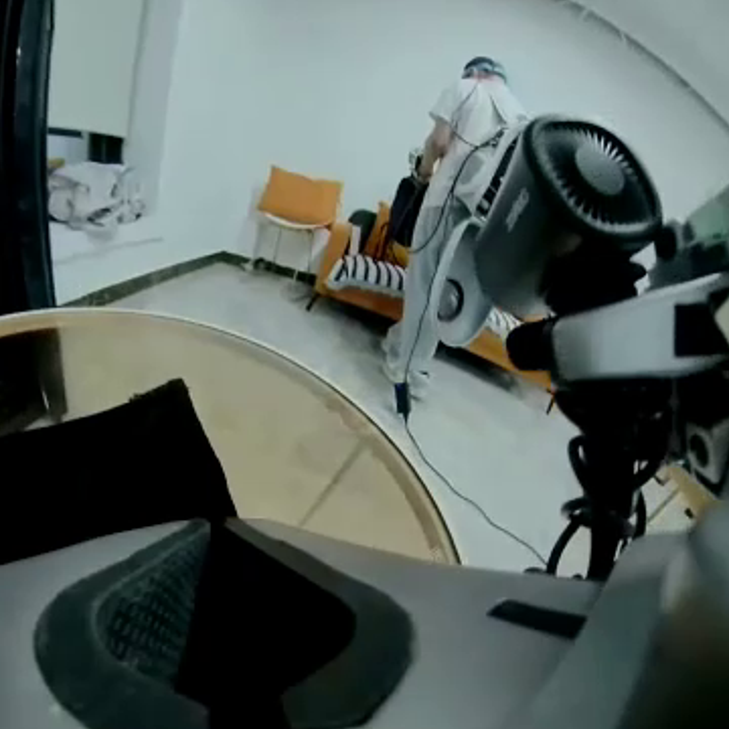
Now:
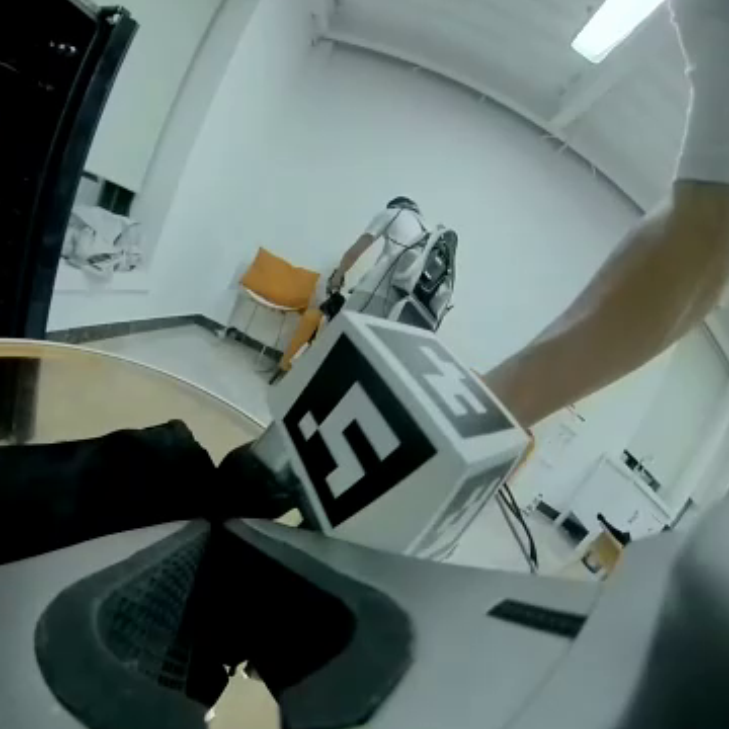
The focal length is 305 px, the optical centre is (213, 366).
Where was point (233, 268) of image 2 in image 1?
[248, 194]
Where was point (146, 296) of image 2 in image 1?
[161, 243]
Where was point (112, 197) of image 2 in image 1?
[101, 148]
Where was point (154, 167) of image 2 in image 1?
[136, 106]
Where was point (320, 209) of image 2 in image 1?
[329, 113]
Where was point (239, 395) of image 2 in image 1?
[275, 331]
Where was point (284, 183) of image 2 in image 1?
[283, 93]
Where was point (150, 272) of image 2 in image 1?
[159, 217]
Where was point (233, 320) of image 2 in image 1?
[259, 250]
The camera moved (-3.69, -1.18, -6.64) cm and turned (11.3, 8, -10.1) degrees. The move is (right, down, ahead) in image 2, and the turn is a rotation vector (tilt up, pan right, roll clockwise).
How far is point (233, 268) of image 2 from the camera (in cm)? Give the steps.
In image 1: (248, 194)
Lens distortion: too large to triangulate
Depth by eye ~ 247.0 cm
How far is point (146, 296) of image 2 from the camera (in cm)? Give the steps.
In image 1: (161, 243)
Lens distortion: small
With the camera's turn undone = (161, 243) rotated by (-11.3, -8, 10.1) degrees = (137, 295)
Disparity in x = 137 - 146 = -9 px, too small to triangulate
Depth by eye ~ 177.3 cm
